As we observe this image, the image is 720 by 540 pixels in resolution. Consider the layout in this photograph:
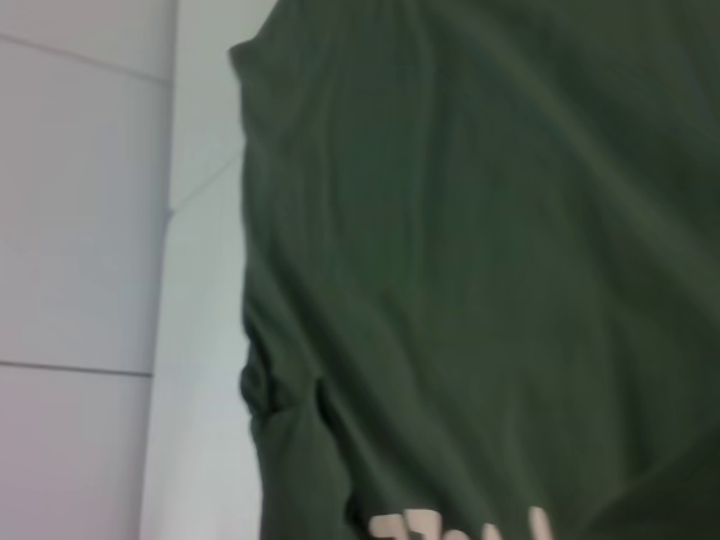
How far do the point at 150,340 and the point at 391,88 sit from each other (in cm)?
57.7

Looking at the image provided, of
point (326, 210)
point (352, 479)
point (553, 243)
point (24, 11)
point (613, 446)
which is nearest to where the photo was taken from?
point (613, 446)

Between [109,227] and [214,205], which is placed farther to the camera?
[109,227]

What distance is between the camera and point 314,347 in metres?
0.533

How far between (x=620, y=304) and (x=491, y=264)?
0.087m

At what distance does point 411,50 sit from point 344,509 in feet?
0.957

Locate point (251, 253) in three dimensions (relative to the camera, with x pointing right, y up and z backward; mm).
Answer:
(-95, 15, -670)

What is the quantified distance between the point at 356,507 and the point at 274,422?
11.5 cm

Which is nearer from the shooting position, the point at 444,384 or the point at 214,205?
the point at 444,384

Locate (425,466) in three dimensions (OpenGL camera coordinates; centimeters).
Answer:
(3.5, -10.7, -41.4)

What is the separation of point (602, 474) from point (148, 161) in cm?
82.0

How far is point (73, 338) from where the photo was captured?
917mm

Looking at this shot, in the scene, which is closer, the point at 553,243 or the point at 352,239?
the point at 553,243

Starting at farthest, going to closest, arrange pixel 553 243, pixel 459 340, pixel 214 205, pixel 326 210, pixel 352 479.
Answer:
pixel 214 205 > pixel 326 210 > pixel 352 479 > pixel 459 340 > pixel 553 243

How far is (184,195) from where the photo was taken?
3.017 feet

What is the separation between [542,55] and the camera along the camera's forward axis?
1.250ft

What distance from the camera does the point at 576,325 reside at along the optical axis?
1.094ft

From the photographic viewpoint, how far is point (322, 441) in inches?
19.65

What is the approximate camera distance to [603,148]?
1.105ft

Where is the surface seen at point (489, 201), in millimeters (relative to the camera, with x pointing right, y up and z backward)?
(68, 36, -400)

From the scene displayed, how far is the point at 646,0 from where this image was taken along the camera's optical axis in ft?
1.082

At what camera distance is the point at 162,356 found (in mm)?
919
